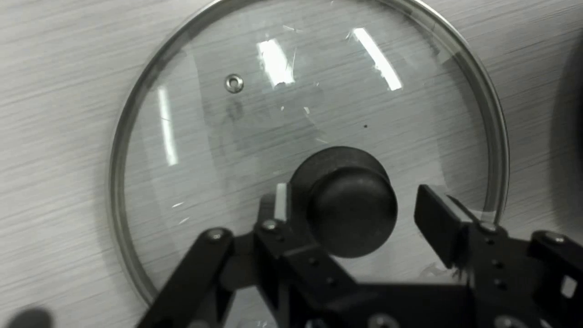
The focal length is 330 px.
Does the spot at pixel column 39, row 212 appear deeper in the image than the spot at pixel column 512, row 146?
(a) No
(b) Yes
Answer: a
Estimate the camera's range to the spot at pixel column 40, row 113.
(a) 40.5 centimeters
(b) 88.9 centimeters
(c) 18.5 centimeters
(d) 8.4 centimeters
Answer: c
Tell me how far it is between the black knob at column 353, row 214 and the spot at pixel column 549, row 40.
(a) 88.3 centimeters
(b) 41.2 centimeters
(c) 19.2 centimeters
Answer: c
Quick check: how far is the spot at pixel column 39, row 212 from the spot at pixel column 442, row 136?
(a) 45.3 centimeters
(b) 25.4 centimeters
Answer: b
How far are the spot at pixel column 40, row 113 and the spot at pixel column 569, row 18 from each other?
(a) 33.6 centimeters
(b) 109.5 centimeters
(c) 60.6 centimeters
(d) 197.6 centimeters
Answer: a
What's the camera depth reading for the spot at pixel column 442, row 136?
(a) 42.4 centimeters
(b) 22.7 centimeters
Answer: b
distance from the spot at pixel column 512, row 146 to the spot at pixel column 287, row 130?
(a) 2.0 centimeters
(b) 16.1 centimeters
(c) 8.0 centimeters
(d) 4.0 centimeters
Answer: b
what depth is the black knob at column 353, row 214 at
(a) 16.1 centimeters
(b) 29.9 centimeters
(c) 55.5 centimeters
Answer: a
